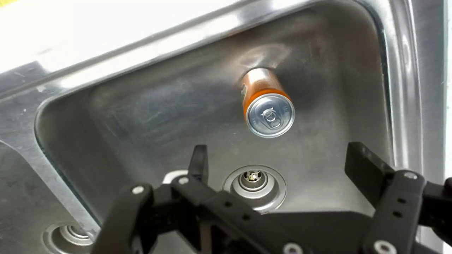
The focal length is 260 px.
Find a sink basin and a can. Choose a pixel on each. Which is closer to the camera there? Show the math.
Sink basin: pixel (121, 129), depth ≈ 39.3 cm
Can: pixel (269, 109), depth ≈ 28.0 cm
Compare the depths: 28.0 < 39.3
Closer: can
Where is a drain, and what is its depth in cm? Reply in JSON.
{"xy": [255, 182], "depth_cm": 50.0}
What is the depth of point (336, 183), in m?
0.449
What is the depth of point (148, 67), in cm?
35.5
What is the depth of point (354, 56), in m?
0.287
